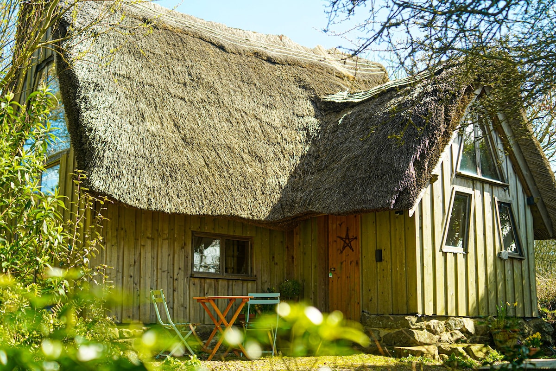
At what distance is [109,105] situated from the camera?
8.26 meters

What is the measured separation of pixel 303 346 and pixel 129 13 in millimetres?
10257

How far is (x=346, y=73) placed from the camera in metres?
13.1

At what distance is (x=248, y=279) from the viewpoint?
9.45 metres

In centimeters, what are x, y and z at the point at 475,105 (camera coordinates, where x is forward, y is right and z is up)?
(685, 251, 101)

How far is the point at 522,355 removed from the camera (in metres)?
2.65

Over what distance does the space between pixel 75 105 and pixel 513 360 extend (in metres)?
7.03

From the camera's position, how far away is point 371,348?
26.5 feet

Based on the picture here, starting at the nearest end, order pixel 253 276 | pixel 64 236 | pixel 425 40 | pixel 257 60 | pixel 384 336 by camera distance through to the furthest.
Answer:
pixel 425 40 → pixel 64 236 → pixel 384 336 → pixel 253 276 → pixel 257 60

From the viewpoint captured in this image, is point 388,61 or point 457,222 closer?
point 388,61

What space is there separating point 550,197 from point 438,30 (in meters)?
6.84

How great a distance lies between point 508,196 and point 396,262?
117 inches

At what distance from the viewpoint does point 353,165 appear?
8.82 meters

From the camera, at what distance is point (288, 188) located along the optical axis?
9547 millimetres

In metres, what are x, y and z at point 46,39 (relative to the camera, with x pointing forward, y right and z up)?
(9.76, -4.20, 2.64)

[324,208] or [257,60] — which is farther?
[257,60]

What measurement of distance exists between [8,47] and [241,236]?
4649 mm

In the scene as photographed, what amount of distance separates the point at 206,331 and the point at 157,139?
10.3 ft

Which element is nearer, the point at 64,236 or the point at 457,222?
the point at 64,236

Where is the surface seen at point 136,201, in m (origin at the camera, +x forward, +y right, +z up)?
(7.55, -1.99, -0.22)

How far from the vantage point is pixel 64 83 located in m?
8.35

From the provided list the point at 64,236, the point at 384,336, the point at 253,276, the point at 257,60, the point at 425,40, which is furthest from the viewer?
the point at 257,60

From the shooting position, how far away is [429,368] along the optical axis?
693 centimetres
